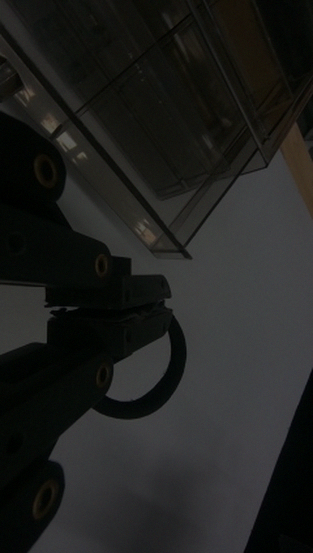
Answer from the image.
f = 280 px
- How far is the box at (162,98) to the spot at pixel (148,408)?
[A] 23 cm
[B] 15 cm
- [B]
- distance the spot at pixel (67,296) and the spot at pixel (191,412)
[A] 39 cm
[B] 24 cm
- [B]
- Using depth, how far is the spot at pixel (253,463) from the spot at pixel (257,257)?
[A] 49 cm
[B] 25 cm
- [B]
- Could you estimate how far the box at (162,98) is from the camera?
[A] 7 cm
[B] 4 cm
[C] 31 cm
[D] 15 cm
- [D]
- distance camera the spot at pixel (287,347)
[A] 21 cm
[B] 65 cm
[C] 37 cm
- [C]
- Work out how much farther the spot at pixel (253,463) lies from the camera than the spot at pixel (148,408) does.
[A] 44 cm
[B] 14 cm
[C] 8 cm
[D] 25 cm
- [D]
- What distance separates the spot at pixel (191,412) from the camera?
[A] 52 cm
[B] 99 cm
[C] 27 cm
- [C]
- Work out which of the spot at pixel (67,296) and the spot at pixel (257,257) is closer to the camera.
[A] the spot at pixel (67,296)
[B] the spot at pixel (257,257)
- [A]
